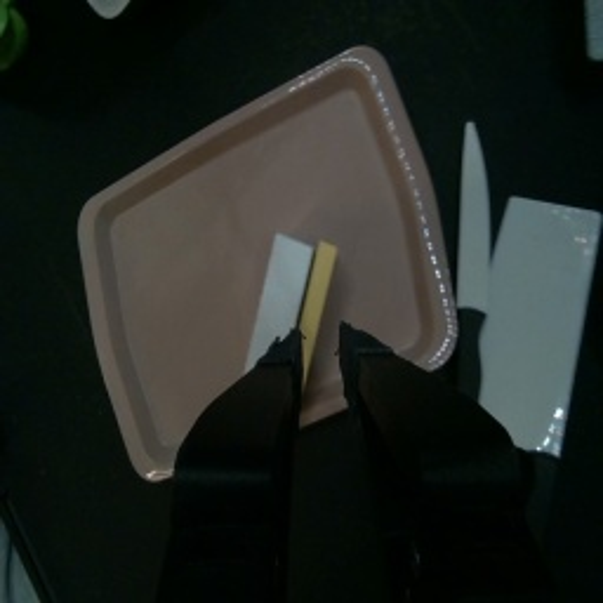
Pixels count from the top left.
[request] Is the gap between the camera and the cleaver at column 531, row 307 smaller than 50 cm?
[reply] yes
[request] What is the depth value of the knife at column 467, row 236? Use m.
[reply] 0.207
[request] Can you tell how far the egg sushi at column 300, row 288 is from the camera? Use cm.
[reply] 19.0
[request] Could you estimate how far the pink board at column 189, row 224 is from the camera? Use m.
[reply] 0.239
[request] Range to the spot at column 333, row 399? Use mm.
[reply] 215
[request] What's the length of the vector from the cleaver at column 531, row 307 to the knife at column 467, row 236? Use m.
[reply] 0.044
